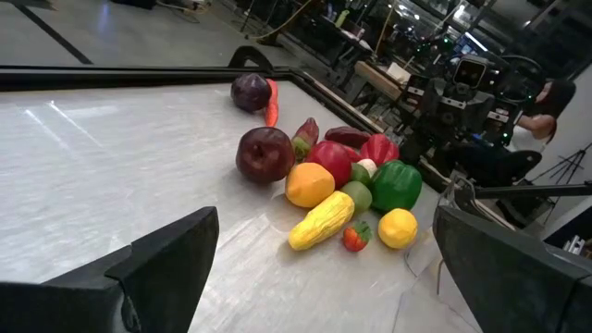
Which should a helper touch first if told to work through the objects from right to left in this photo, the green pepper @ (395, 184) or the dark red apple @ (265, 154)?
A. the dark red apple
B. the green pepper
B. the green pepper
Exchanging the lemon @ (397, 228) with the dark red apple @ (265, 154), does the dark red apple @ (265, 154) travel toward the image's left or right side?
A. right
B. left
A. right
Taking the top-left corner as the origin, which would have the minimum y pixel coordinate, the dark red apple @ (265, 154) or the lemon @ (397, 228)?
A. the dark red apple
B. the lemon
A. the dark red apple
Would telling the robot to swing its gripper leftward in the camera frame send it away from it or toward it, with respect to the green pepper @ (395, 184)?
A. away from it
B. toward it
A. away from it
